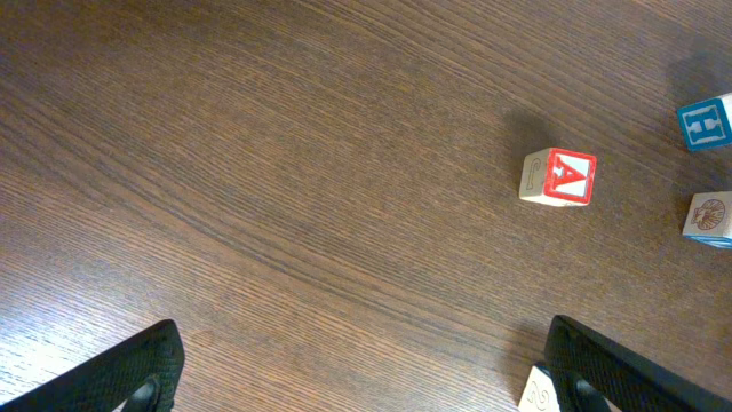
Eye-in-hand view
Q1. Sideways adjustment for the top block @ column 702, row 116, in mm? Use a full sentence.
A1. Measured left/right from the fingertips, the top block @ column 702, row 116 sits 221 millimetres right.

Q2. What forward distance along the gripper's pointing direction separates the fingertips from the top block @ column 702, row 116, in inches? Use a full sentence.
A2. In the pointing direction, the distance still to close between the jaws and the top block @ column 702, row 116 is 6.8 inches.

